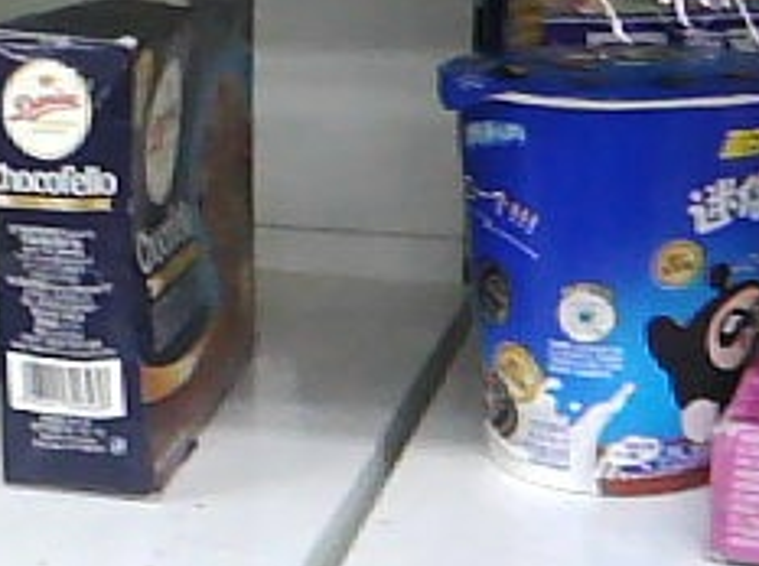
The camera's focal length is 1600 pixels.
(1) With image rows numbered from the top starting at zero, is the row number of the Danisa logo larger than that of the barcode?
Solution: No.
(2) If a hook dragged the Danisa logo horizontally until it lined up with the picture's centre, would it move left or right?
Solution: Right.
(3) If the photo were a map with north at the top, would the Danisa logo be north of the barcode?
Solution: Yes.
